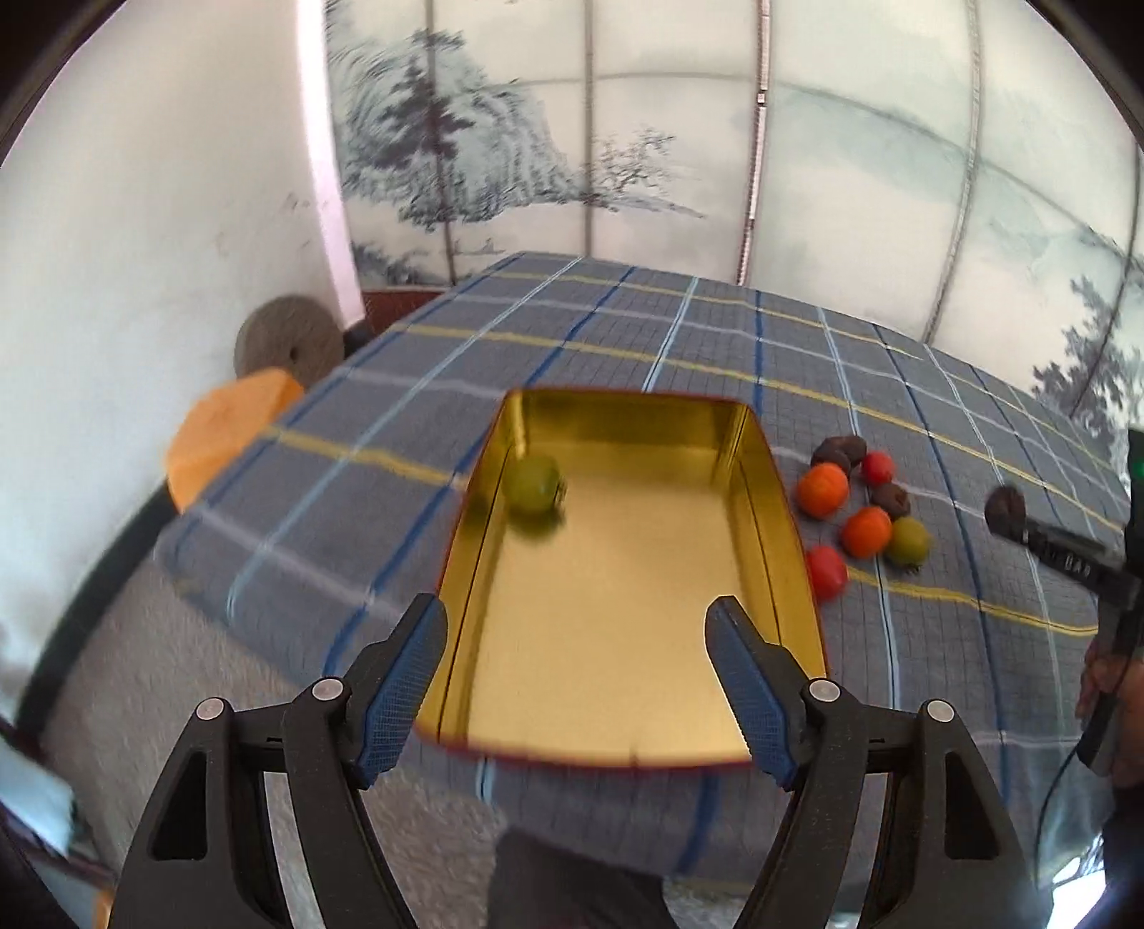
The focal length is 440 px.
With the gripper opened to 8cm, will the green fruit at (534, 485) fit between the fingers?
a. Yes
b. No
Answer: a
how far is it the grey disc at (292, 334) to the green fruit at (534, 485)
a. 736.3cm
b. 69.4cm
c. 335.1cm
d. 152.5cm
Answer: d
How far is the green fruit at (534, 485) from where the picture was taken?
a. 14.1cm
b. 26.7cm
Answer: b
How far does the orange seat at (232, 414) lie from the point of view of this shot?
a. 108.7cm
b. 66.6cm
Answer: b
